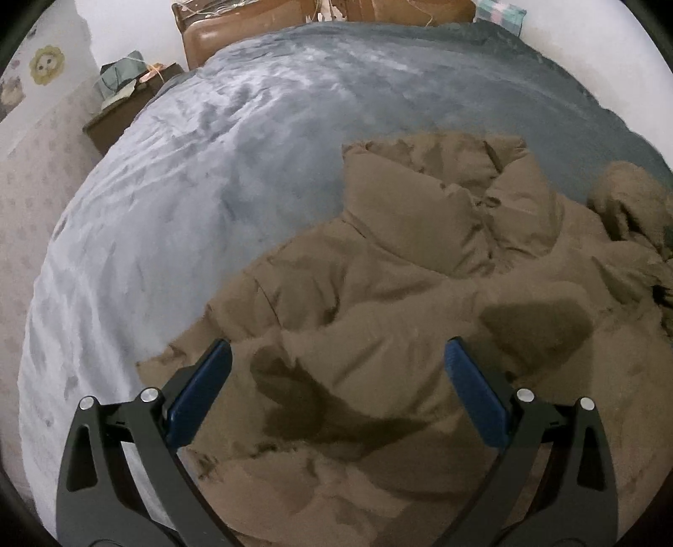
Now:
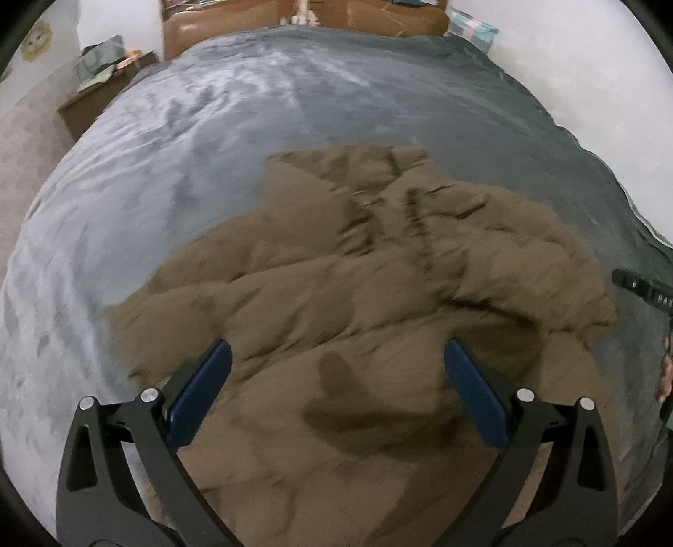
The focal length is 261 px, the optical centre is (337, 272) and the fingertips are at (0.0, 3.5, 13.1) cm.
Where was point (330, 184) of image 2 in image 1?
[436, 180]
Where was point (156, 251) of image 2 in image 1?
[204, 275]
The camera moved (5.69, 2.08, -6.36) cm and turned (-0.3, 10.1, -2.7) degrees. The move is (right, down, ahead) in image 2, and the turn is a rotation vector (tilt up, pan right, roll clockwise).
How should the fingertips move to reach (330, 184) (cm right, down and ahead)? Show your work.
In image 1: (436, 180)
Lens distortion: too large to triangulate
Estimated depth ≈ 27.0 cm
Right of the camera ≈ -0.7 cm
Down from the camera ≈ -9.5 cm
Offset = (right, down, depth) - fingertips = (-0.7, -9.5, 27.0) - (0.0, 3.5, 13.1) = (-0.7, -13.0, 13.9) cm
Is that point where the fingertips would close? no
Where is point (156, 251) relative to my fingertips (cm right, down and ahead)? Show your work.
In image 1: (204, 275)
Lens distortion: too large to triangulate
Estimated depth ≈ 26.3 cm
Right of the camera ≈ -22.1 cm
Down from the camera ≈ -2.5 cm
Offset = (right, down, depth) - fingertips = (-22.1, -2.5, 26.3) - (0.0, 3.5, 13.1) = (-22.1, -6.0, 13.2) cm
Is that point where the fingertips would close? no
